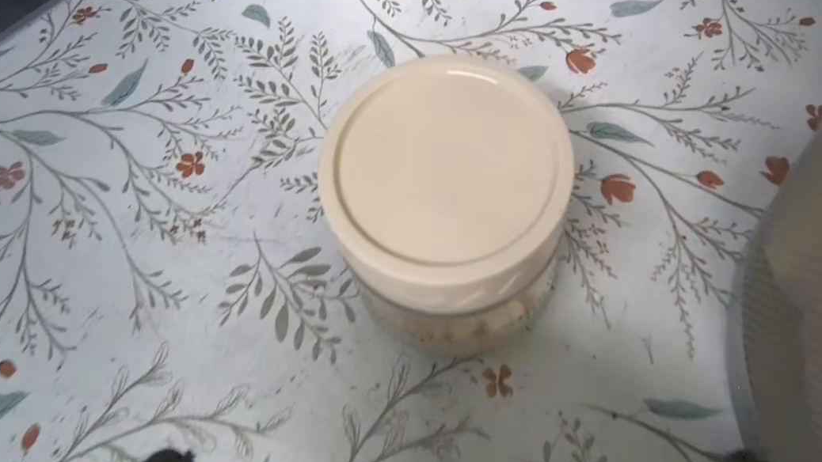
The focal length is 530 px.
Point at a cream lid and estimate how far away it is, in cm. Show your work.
Location: (447, 145)
Opposite edges: (412, 308), (474, 59)
Apparent size = √((474 - 412)² + (308 - 59)²) = 257 px
Real size ≈ 7.8 cm
Depth = focal length · real size / apparent size = 530 · 7.8 / 257 = 16.1 cm
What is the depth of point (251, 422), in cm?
19.6
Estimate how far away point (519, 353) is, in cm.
20.5
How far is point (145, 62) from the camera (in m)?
0.29
